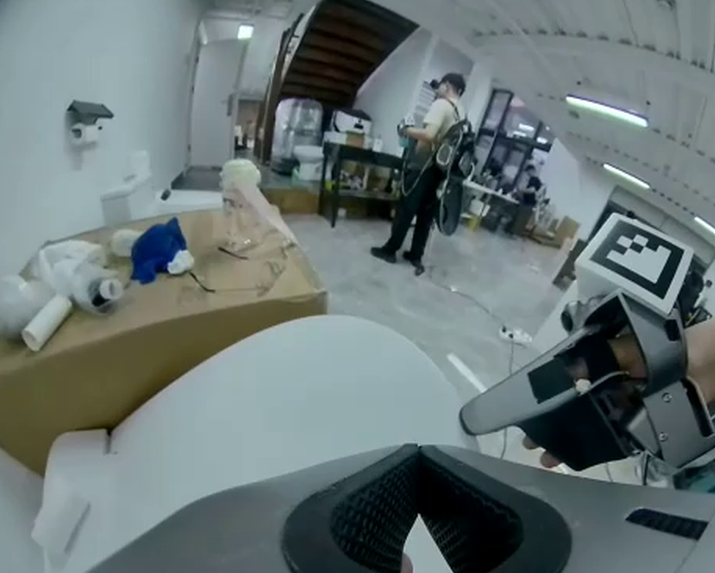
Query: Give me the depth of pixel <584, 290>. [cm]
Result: 11.2 cm
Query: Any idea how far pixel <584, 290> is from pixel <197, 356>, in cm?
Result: 48.8 cm
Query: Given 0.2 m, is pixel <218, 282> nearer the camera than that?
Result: nope
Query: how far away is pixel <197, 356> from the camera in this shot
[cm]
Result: 35.4 cm
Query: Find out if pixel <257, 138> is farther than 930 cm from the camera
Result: nope
